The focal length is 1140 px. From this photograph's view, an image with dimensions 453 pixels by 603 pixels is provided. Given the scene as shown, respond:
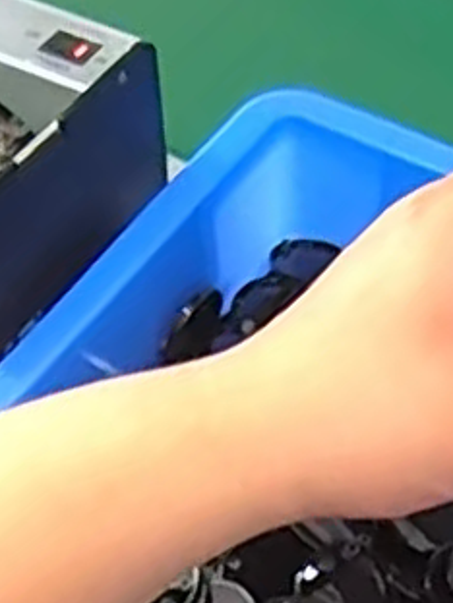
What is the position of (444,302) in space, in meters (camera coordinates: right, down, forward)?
(0.056, 0.000, 0.293)

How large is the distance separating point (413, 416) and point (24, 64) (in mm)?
229

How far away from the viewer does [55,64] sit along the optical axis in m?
0.441

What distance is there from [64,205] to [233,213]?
74 mm

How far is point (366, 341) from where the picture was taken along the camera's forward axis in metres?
0.290

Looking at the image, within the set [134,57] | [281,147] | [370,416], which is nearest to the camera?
[370,416]

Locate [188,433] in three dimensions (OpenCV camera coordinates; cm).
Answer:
(-0.9, 3.3, 29.0)

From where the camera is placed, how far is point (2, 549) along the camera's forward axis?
284 millimetres

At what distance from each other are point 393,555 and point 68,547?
18.0 cm

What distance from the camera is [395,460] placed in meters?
0.287

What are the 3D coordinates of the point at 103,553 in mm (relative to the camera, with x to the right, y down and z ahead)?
(-30, 62, 287)

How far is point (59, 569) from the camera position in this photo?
0.934ft

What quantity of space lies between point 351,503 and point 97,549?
65mm

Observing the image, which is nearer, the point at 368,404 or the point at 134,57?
the point at 368,404

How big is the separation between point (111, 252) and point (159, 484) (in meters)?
0.185

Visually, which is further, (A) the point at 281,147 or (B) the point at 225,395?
(A) the point at 281,147

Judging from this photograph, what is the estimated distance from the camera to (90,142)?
45.3 centimetres

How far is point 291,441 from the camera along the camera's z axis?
0.287 metres

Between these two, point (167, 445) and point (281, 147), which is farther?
point (281, 147)

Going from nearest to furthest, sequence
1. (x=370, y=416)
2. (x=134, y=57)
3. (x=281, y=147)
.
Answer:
(x=370, y=416) → (x=134, y=57) → (x=281, y=147)

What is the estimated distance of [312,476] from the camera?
289mm

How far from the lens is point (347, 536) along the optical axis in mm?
417

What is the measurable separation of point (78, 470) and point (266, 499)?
1.87 inches
